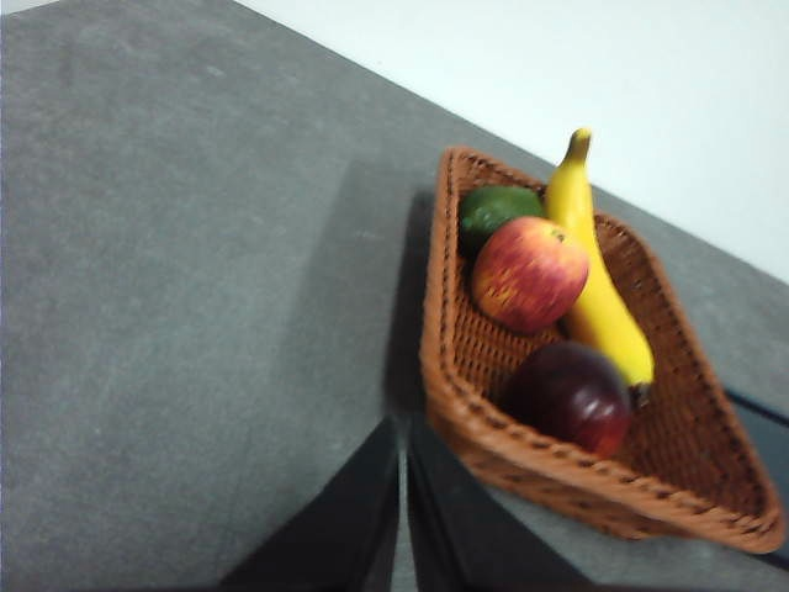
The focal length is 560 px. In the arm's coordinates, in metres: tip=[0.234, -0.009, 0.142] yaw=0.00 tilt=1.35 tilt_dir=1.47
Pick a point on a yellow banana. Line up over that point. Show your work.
Yellow banana: pixel (598, 279)
Where the gripper would land: below the image
Offset right in the image ≈ 0.177 m
Offset up in the image ≈ 0.256 m
Image right, in the arm's axes = (cos(yaw), sin(yaw)) = (cos(0.00), sin(0.00)) = (1.000, 0.000)
Image up, in the arm's axes = (-sin(yaw), cos(yaw)) = (0.000, 1.000)
Move = offset right · image right + offset up · image up = 0.177 · (1.000, 0.000) + 0.256 · (0.000, 1.000) = (0.177, 0.256) m
Goal = tip + move = (0.234, -0.009) + (0.177, 0.256) = (0.411, 0.247) m
Distance to move = √(0.177² + 0.256²) = 0.311 m
Lined up already (within 0.02 m)? 0.311 ≥ 0.02, so no
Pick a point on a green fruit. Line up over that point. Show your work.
Green fruit: pixel (499, 209)
Where the gripper would land: below the image
Offset right in the image ≈ 0.093 m
Offset up in the image ≈ 0.280 m
Image right, in the arm's axes = (cos(yaw), sin(yaw)) = (cos(0.00), sin(0.00)) = (1.000, 0.000)
Image up, in the arm's axes = (-sin(yaw), cos(yaw)) = (0.000, 1.000)
Move = offset right · image right + offset up · image up = 0.093 · (1.000, 0.000) + 0.280 · (0.000, 1.000) = (0.093, 0.280) m
Goal = tip + move = (0.234, -0.009) + (0.093, 0.280) = (0.327, 0.271) m
Distance to move = √(0.093² + 0.280²) = 0.295 m
Lined up already (within 0.02 m)? 0.295 ≥ 0.02, so no
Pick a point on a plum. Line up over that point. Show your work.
Plum: pixel (575, 398)
Where the gripper would land: below the image
Offset right in the image ≈ 0.114 m
Offset up in the image ≈ 0.110 m
Image right, in the arm's axes = (cos(yaw), sin(yaw)) = (cos(0.00), sin(0.00)) = (1.000, 0.000)
Image up, in the arm's axes = (-sin(yaw), cos(yaw)) = (0.000, 1.000)
Move = offset right · image right + offset up · image up = 0.114 · (1.000, 0.000) + 0.110 · (0.000, 1.000) = (0.114, 0.110) m
Goal = tip + move = (0.234, -0.009) + (0.114, 0.110) = (0.348, 0.101) m
Distance to move = √(0.114² + 0.110²) = 0.158 m
Lined up already (within 0.02 m)? 0.158 ≥ 0.02, so no
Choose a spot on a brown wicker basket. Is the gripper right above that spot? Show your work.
Brown wicker basket: pixel (462, 418)
Where the gripper would land: below the image
Offset right in the image ≈ 0.052 m
Offset up in the image ≈ 0.075 m
Image right, in the arm's axes = (cos(yaw), sin(yaw)) = (cos(0.00), sin(0.00)) = (1.000, 0.000)
Image up, in the arm's axes = (-sin(yaw), cos(yaw)) = (0.000, 1.000)
Move = offset right · image right + offset up · image up = 0.052 · (1.000, 0.000) + 0.075 · (0.000, 1.000) = (0.052, 0.075) m
Goal = tip + move = (0.234, -0.009) + (0.052, 0.075) = (0.286, 0.066) m
Distance to move = √(0.052² + 0.075²) = 0.091 m
Lined up (within 0.02 m)? 0.091 ≥ 0.02, so no
